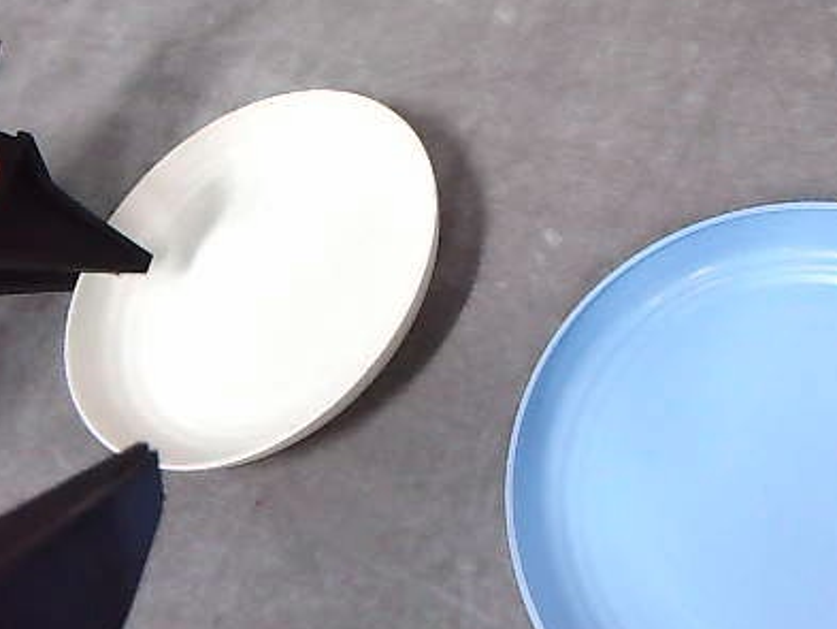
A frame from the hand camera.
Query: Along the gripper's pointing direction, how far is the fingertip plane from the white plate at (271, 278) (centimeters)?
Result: Approx. 32.0 cm.
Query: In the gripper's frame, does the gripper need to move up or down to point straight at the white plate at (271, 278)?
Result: Down.
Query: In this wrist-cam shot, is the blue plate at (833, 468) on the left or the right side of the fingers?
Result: Right.
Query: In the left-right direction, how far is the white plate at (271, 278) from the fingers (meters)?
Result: 0.115 m left.
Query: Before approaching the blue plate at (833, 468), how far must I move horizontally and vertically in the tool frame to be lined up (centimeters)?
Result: 11.0 cm right, 11.9 cm down.
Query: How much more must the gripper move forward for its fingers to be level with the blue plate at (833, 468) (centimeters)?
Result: Approx. 17.4 cm.
